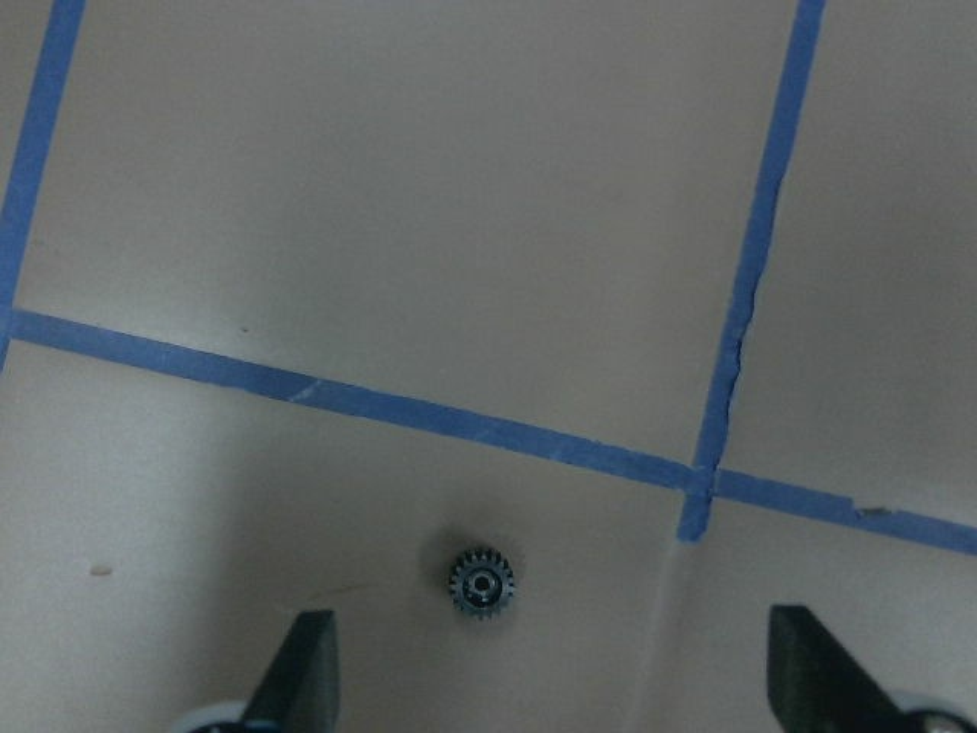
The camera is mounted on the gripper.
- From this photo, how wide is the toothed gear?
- 0.8 in
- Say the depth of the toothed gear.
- 9.3 in
